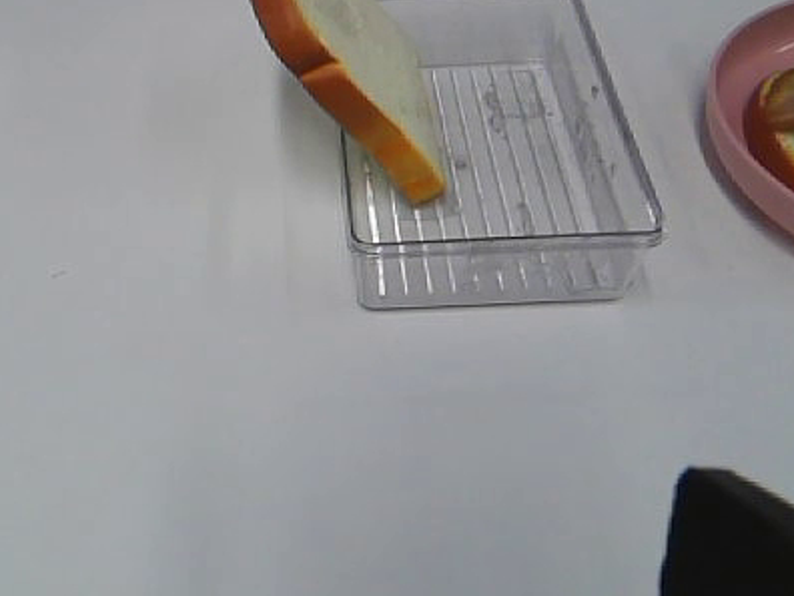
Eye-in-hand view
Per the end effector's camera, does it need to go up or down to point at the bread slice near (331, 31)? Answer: Up
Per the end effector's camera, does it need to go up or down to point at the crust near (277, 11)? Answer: Up
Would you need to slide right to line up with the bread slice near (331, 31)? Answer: Yes
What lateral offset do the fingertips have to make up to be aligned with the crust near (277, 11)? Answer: Right 0.009 m
